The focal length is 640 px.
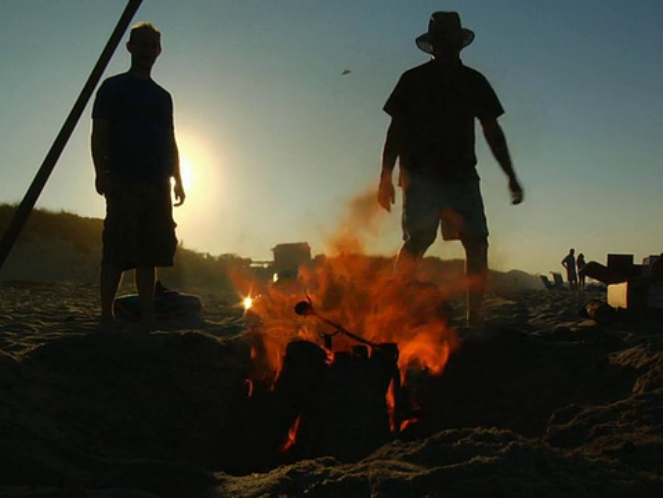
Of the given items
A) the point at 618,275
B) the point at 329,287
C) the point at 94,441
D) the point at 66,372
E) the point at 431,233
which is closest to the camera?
the point at 94,441

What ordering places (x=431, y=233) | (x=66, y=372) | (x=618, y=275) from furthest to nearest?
(x=618, y=275)
(x=431, y=233)
(x=66, y=372)

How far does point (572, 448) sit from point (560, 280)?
2522 centimetres

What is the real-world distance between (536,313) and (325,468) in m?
5.30

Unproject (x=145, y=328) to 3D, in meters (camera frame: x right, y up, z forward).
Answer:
(-1.32, -0.57, 4.46)

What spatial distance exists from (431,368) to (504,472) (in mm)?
2179

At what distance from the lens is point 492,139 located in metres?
4.78

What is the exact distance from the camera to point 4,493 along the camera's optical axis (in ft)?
5.37

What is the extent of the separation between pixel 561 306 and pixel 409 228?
150 inches

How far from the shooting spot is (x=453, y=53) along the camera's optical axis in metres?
4.66

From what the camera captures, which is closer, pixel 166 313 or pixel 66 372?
pixel 66 372

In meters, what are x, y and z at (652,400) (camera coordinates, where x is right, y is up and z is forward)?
(1.19, -0.56, 2.44)

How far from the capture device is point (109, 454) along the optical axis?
7.51 ft

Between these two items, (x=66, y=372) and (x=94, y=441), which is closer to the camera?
(x=94, y=441)

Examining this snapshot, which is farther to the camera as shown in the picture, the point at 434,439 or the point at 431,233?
the point at 431,233

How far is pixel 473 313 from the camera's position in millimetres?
4762

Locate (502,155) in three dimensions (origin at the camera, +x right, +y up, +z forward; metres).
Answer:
(1.26, 0.69, 4.81)

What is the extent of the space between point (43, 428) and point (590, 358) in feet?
8.89

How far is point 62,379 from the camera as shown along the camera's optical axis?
9.49 feet

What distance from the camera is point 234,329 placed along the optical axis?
5554 mm

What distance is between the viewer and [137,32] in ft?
14.3

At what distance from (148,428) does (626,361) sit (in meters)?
2.37

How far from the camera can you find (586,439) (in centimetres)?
230
